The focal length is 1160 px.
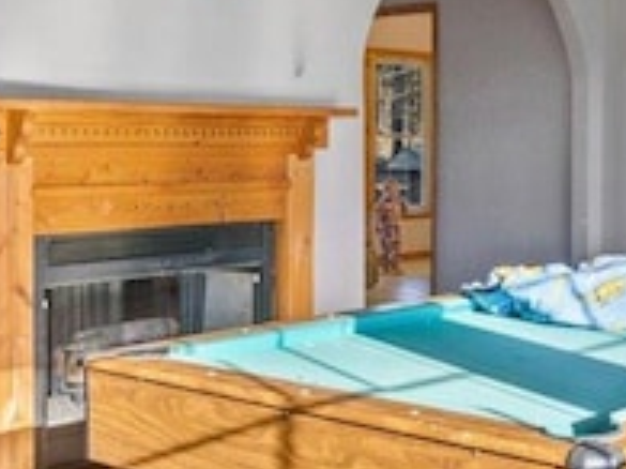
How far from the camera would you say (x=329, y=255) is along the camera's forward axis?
4.97 metres

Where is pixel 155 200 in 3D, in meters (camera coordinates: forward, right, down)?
(4.38, -0.54, -0.13)

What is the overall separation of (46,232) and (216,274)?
2.35 ft

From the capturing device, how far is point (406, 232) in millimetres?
10618

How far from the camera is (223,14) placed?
15.2 ft

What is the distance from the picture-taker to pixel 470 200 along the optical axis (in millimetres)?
6940

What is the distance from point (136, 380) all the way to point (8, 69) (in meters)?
1.93

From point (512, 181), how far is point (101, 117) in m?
3.07

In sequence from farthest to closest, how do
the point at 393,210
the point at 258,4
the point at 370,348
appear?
the point at 393,210 → the point at 258,4 → the point at 370,348

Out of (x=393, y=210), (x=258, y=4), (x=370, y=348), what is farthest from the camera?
(x=393, y=210)

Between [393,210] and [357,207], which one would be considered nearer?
[357,207]

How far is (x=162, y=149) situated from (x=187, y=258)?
17.4 inches

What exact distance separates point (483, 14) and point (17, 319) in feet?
11.9

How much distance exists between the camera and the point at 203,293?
4.64 meters

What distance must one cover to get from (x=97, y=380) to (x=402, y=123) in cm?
835

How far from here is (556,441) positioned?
5.83 feet

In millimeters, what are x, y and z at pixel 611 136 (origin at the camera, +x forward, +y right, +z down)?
(6041, 1590, -526)

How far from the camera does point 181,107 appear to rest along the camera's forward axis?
4272mm

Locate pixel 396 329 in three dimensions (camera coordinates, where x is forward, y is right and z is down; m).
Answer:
(3.04, 0.22, 0.25)

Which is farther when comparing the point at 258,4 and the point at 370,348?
the point at 258,4

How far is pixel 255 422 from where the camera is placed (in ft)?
7.32

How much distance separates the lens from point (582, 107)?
601 centimetres
